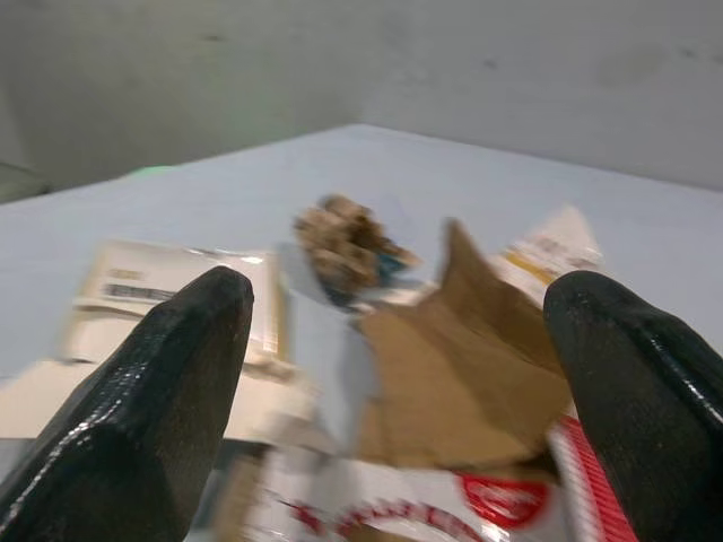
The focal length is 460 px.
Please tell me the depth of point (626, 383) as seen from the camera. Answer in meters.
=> Close to 0.073 m.
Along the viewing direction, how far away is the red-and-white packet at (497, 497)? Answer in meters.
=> Approximately 0.164 m.
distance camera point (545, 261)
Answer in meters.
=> Approximately 0.258 m.
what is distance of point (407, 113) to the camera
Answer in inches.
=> Depth: 33.7 in.
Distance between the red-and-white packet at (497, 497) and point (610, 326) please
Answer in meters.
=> Just about 0.115 m.
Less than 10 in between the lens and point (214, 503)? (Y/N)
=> Y
